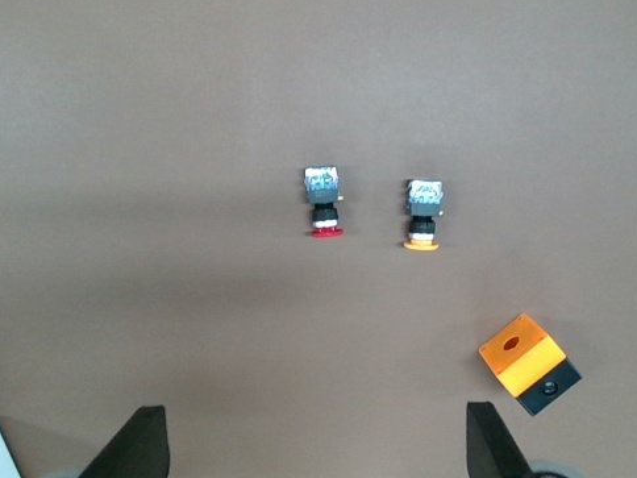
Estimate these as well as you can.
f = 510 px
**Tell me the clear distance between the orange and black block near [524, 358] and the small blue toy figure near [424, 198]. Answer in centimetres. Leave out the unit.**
13

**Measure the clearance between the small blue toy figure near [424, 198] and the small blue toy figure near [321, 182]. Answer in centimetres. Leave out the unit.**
7

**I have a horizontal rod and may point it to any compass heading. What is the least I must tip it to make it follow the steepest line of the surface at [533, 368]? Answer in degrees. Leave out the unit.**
8

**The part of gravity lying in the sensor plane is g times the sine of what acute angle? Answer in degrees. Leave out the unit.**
11

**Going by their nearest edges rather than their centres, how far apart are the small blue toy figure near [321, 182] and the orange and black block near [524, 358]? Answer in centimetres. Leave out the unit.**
21

